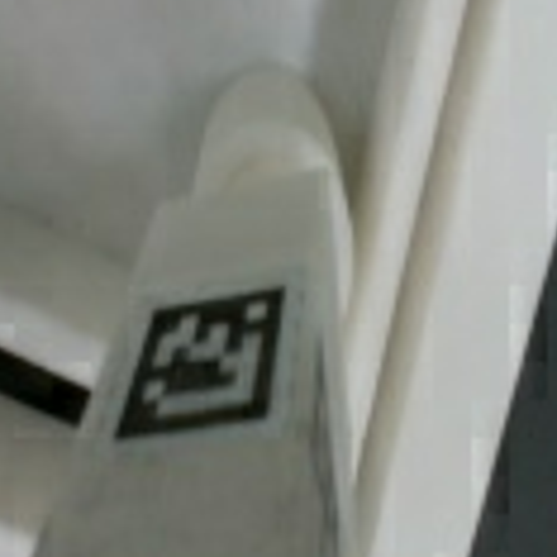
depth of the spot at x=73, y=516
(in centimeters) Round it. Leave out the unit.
8
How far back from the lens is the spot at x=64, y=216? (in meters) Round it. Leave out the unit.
0.16
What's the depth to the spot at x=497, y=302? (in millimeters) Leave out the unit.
146
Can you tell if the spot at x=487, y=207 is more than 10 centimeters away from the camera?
yes
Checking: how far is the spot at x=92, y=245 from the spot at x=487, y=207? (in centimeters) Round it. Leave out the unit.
8
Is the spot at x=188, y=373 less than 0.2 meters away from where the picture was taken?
yes
